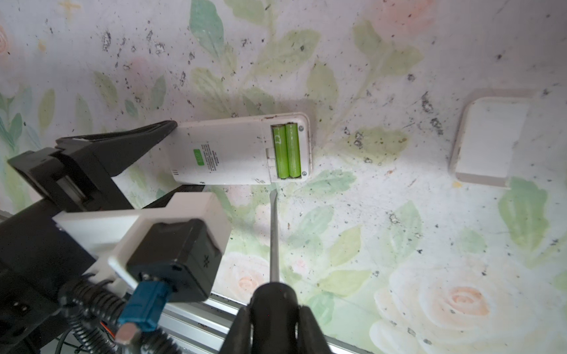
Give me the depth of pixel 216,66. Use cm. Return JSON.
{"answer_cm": 21}
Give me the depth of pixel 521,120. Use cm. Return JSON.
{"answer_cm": 16}
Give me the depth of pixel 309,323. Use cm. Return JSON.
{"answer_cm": 8}
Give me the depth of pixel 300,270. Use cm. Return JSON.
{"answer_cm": 22}
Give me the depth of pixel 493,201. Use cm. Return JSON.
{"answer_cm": 17}
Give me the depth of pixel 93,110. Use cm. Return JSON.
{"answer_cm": 26}
